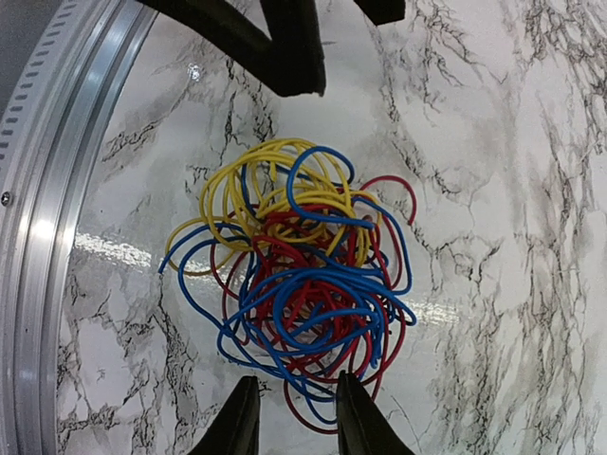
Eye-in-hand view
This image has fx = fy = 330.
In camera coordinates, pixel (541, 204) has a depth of 0.171 metres.
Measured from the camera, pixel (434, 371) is 0.156 metres away.
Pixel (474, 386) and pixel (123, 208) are 0.228 metres apart.
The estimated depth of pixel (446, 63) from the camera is 0.187 metres.
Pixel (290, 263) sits 0.129 metres from the camera.
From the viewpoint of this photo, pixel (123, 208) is 0.171 metres away.
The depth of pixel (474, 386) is 0.154 metres.
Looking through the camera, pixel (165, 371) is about 0.157 metres away.
